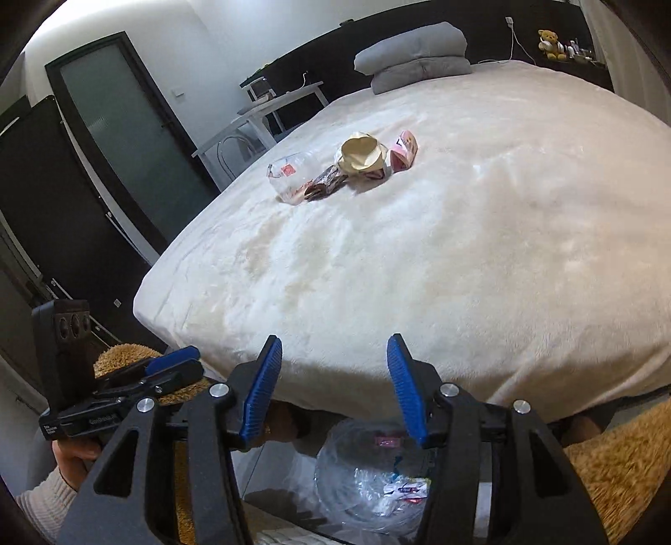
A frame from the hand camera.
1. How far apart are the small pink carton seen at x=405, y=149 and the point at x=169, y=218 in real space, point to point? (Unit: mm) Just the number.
1529
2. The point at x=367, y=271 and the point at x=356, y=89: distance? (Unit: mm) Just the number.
1991
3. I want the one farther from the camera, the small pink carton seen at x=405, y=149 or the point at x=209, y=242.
point at x=209, y=242
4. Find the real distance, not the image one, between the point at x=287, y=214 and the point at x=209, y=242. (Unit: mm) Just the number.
157
